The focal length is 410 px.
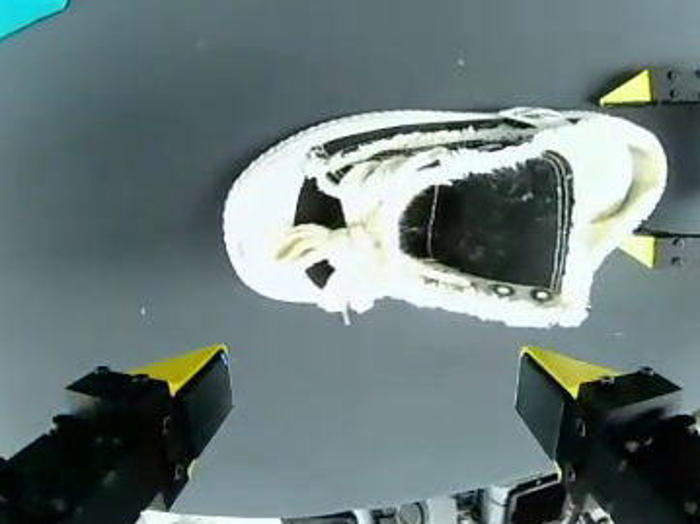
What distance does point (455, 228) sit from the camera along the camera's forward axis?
0.17 meters

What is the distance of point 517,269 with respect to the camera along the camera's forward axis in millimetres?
164

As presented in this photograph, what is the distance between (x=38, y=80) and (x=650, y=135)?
420 millimetres

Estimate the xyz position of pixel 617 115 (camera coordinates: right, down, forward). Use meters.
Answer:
(0.185, -0.096, 0.228)

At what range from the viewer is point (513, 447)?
0.31 m

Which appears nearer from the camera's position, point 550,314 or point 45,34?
point 550,314

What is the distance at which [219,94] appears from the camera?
22.7 cm

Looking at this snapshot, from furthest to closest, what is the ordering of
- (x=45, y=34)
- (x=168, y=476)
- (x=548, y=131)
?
(x=45, y=34) → (x=548, y=131) → (x=168, y=476)

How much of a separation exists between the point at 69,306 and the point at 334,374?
0.710 feet

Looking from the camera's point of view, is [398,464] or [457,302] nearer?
[457,302]

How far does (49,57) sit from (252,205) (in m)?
0.21

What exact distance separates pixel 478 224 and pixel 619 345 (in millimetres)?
223

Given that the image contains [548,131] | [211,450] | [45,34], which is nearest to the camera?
[548,131]

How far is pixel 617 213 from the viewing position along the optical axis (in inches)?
8.32

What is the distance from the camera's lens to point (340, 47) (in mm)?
219

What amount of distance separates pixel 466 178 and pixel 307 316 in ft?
0.50

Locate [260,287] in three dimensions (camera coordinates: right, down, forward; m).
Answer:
(-0.050, 0.015, 0.225)

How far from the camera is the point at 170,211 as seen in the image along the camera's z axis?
0.25 metres

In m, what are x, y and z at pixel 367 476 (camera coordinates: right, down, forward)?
(0.012, 0.185, 0.320)

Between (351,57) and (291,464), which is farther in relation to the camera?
(291,464)

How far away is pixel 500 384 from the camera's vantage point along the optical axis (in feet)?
0.95

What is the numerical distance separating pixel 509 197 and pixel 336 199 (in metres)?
0.08

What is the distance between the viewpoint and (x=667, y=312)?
276 mm
